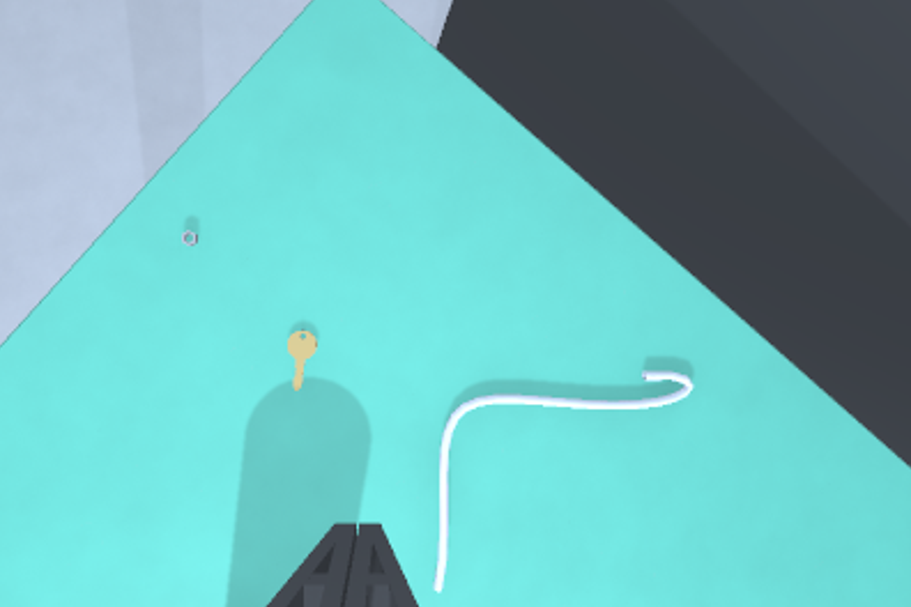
In the left-right direction, how far is the key from the fingers? Roughly is fine.
Answer:
63mm left
In the left-right direction, how far is the point at x=707, y=371 from the fingers? Roughly is fine.
Answer:
249mm right
In the left-right direction, how far is the point at x=350, y=74 from the fingers? Roughly is fine.
Answer:
29mm left
In the left-right direction, how far is the point at x=396, y=410 from the fingers? Roughly is fine.
Answer:
5mm right
What's the approach distance from the fingertips to the key? Roughly is fine.
Answer:
roughly 267mm
In the direction the gripper is pointing, how far off is the point at x=707, y=371? Roughly is fine.
Answer:
roughly 302mm
please estimate depth for the point at x=396, y=410
Roughly is fine.
Answer:
roughly 393mm
